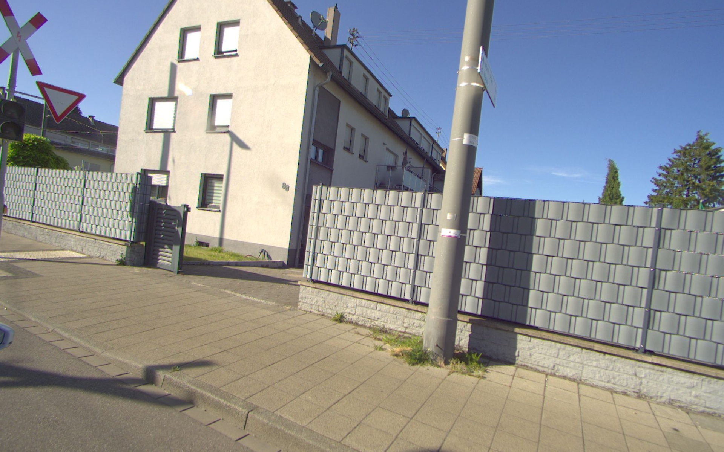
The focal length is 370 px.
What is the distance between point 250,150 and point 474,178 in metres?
11.0

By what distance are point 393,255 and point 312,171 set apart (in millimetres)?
8991

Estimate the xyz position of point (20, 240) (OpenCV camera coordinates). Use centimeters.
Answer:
(-905, 12, 981)

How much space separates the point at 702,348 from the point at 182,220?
8.15m

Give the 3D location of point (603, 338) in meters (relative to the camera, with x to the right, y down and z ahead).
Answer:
(2.54, 1.05, 3.94)

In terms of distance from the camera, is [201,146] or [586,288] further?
[201,146]

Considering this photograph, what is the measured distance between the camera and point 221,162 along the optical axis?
13982mm

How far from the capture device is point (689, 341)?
11.9 ft

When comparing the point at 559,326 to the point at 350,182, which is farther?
the point at 350,182

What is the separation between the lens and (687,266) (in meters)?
3.65

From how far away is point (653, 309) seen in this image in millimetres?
3765

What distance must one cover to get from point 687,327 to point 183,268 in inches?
341

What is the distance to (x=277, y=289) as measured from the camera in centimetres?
742

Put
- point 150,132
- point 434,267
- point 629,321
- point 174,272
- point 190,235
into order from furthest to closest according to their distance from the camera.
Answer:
1. point 150,132
2. point 190,235
3. point 174,272
4. point 434,267
5. point 629,321

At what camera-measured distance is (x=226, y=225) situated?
13.8m

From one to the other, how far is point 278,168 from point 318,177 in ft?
5.30

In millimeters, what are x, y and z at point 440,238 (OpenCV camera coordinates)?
(985, 28, 4792)

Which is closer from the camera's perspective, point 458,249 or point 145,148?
point 458,249

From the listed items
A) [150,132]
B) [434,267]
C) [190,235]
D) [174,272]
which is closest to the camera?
[434,267]

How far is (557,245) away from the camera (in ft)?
13.8

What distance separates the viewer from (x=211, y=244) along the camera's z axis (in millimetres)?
14079

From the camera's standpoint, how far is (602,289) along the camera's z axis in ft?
13.1

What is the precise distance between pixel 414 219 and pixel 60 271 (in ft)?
22.2
